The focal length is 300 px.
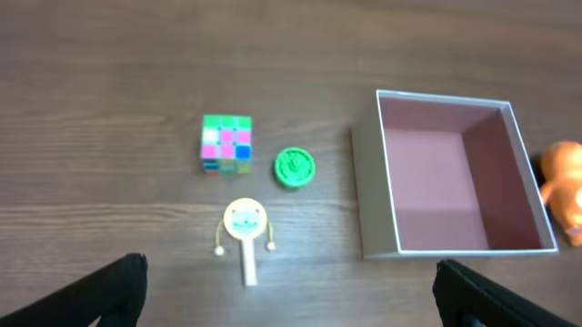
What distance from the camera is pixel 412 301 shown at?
36.9 cm

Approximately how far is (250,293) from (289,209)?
111mm

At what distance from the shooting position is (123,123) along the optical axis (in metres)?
0.386

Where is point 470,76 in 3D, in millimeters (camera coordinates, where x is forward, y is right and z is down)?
(518, 315, -155)

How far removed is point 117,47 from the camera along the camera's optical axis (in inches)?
16.61

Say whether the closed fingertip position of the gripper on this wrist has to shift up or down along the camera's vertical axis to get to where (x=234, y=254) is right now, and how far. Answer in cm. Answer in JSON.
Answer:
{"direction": "down", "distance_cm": 7.5}

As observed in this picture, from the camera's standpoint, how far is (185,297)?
329mm

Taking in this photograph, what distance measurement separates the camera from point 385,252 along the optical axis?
32.0 cm

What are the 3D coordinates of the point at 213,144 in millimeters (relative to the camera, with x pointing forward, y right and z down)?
(337, -91, -22)

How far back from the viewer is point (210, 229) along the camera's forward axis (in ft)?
1.178

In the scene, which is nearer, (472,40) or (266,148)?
(266,148)

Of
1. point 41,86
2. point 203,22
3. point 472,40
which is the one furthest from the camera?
point 472,40

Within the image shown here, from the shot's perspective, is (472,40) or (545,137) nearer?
(545,137)

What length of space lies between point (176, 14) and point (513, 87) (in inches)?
23.27

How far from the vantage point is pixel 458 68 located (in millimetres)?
520

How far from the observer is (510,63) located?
1.797 feet

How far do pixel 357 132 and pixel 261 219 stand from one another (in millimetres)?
179

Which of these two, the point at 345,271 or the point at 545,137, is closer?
the point at 345,271

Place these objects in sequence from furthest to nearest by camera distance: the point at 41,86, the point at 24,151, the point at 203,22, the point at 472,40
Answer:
the point at 472,40
the point at 203,22
the point at 41,86
the point at 24,151

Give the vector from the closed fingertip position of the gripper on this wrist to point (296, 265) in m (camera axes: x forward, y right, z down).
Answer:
(0.266, 0.006, 0.091)

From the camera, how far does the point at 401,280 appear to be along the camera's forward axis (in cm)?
37.6

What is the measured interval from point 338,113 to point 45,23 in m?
0.441

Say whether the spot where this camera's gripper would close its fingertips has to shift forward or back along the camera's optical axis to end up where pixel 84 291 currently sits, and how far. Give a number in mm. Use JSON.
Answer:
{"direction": "back", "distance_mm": 27}

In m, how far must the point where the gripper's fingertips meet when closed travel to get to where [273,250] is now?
0.274

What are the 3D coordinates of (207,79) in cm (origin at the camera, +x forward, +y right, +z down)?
(42.9, -12.3, -12.4)

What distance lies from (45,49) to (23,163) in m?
0.168

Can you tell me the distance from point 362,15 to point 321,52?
12.1cm
